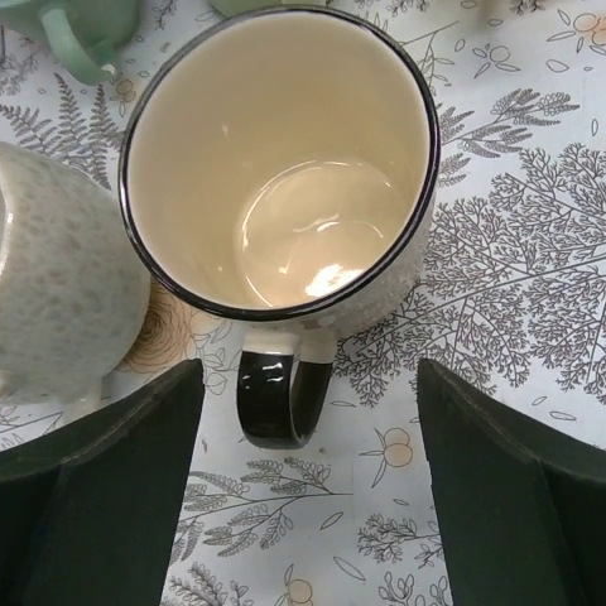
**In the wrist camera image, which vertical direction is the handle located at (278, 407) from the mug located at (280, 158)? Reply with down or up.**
Down

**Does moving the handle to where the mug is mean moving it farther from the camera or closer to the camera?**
Farther

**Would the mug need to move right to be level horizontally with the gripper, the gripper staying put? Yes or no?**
Yes

